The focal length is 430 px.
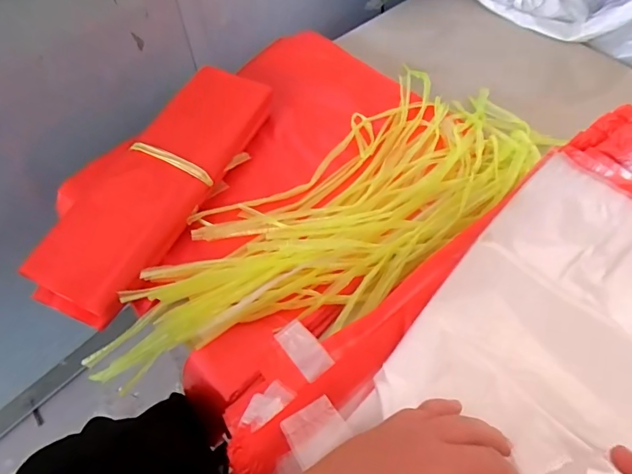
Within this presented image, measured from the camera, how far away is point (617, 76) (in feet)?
2.365

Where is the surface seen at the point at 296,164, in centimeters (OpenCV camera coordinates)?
(-2.6, -9.7, 57.9)

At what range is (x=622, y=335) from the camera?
346 mm

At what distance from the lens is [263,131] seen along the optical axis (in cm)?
59.6

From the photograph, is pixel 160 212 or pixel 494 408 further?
pixel 160 212

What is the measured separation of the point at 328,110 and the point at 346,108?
0.027 m

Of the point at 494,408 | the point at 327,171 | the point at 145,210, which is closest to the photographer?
the point at 494,408

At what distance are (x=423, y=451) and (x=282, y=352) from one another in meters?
0.159

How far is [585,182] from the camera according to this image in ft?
1.221

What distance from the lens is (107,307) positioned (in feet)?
1.410

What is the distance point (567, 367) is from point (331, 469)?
21.1 centimetres

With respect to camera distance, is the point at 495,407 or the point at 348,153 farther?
the point at 348,153

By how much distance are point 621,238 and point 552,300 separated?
7.4cm

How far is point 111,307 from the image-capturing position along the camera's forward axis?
1.425 ft

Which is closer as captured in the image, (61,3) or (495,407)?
(495,407)

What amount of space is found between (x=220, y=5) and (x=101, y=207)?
0.418 m

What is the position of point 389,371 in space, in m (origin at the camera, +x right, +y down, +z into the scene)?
(0.057, 0.104, 0.332)

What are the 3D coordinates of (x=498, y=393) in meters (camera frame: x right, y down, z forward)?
(0.136, 0.117, 0.322)

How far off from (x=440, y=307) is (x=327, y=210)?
206mm

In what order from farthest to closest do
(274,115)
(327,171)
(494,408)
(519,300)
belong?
(274,115) > (327,171) > (519,300) > (494,408)

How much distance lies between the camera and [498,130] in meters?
0.564

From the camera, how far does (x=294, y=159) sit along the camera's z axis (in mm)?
583

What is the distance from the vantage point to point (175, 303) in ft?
1.475
